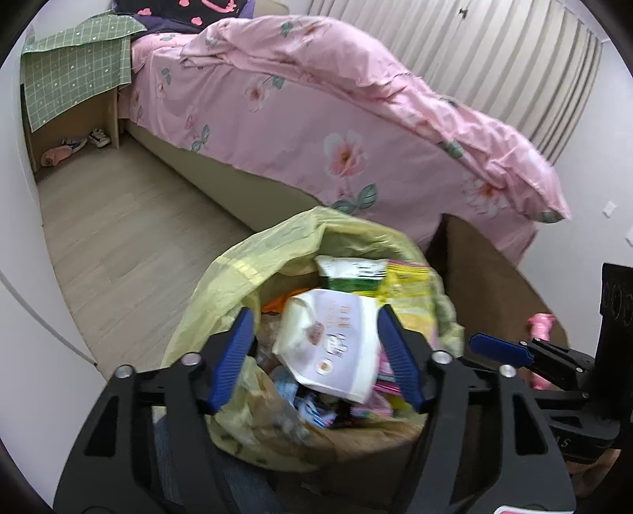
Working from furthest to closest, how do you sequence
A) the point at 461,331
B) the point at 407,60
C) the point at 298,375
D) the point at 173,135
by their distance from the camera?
1. the point at 407,60
2. the point at 173,135
3. the point at 461,331
4. the point at 298,375

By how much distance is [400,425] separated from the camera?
0.133 metres

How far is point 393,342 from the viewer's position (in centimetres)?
9.4

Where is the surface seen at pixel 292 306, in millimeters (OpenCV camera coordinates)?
(-17, 43, 192)

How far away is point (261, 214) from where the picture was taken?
751mm

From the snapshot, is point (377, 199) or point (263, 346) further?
point (377, 199)

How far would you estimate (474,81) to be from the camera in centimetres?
131.4

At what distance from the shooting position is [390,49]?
1.529 metres

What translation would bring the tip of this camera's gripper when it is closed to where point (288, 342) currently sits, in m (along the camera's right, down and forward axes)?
(-0.019, 0.034, 0.044)

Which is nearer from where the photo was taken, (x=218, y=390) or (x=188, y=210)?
(x=218, y=390)

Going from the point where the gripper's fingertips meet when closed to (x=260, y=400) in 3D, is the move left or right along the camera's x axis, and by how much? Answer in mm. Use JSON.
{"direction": "left", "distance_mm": 30}

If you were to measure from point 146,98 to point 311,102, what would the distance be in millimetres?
895

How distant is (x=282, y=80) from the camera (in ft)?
1.571

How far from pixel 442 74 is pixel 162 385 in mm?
2383

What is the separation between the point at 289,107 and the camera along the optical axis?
1.675ft

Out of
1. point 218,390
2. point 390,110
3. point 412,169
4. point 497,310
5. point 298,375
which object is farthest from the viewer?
point 412,169

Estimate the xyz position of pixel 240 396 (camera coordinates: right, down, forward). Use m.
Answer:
(-0.043, 0.084, 0.120)

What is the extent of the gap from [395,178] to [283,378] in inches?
17.55

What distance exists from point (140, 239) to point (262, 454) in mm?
841

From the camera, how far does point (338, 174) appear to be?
1.782ft

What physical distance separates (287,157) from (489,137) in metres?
0.483

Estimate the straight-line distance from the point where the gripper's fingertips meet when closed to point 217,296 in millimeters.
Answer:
66

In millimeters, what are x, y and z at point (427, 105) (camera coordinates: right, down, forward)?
(241, -311, 405)

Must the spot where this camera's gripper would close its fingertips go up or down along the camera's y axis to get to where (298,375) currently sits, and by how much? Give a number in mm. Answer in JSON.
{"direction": "down", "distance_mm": 59}

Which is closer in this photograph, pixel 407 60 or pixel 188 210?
pixel 188 210

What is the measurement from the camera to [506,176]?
1.152ft

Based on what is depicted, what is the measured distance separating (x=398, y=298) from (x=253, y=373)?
15.6 cm
